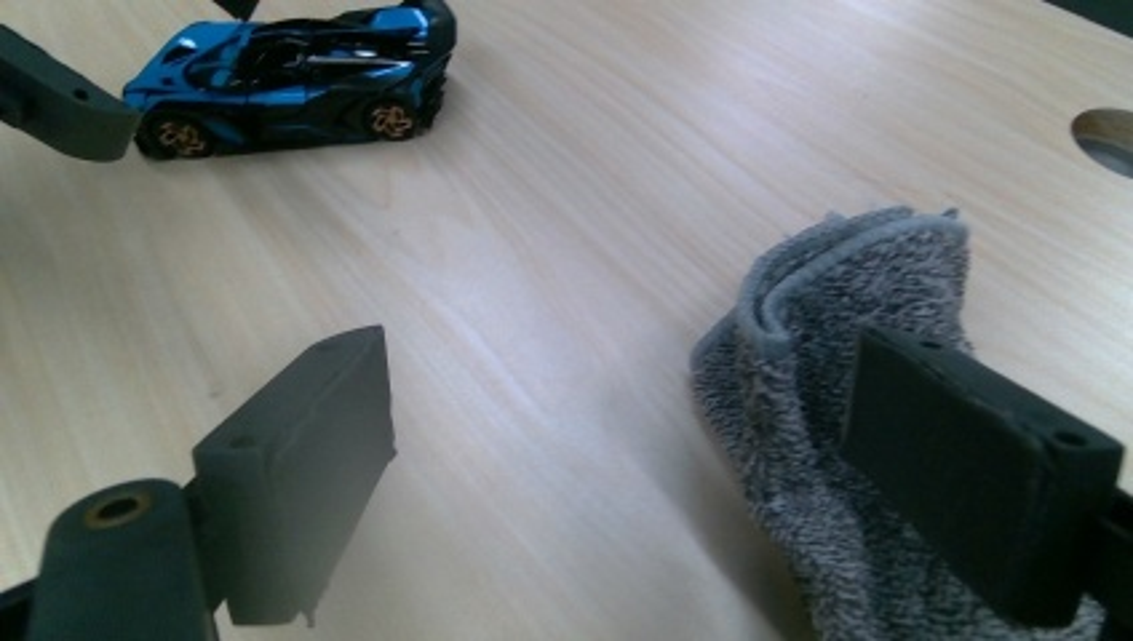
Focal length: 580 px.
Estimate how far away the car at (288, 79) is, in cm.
25.1
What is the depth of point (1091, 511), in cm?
6.3
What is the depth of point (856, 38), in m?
0.302
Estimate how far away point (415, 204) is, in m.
0.240
